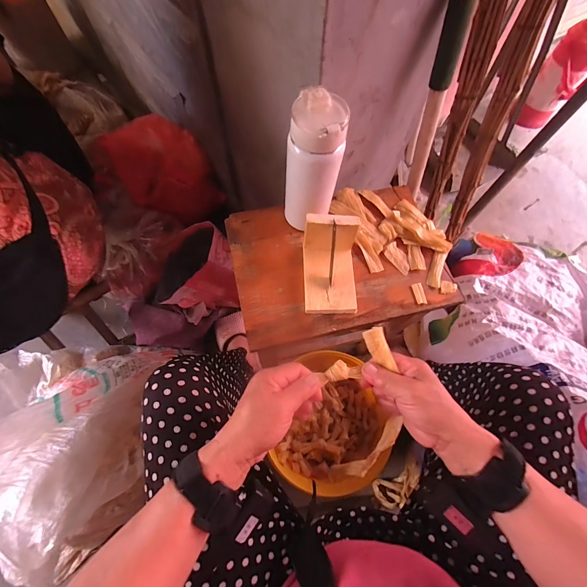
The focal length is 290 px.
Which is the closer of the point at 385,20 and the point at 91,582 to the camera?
the point at 91,582

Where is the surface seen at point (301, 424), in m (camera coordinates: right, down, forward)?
(0.016, 0.269, 0.602)

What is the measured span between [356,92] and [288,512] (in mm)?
559

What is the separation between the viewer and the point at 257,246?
0.477 m

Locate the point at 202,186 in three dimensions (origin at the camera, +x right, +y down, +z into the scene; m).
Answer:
(-0.251, -0.293, 0.805)

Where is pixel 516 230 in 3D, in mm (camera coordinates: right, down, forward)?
(753, -213, 988)

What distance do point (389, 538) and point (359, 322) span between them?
0.286 m

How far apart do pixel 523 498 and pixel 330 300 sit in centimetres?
28.5

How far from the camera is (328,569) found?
306 mm

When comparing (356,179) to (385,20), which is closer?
(385,20)

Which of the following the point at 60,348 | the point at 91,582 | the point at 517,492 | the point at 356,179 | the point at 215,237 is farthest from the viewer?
the point at 60,348

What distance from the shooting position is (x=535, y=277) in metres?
0.696

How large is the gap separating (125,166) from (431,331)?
884 millimetres

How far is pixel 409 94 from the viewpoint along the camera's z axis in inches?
18.30

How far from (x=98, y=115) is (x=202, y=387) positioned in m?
1.030

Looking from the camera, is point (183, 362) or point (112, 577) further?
point (183, 362)

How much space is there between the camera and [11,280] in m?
0.436

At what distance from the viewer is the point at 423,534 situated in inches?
14.27

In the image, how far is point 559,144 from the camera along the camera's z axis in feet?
3.728

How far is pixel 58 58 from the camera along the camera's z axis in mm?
1192

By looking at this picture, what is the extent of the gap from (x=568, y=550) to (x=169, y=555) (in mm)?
327

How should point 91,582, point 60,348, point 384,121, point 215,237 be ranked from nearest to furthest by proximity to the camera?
point 91,582 → point 384,121 → point 215,237 → point 60,348

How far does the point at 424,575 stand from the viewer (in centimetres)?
30.9
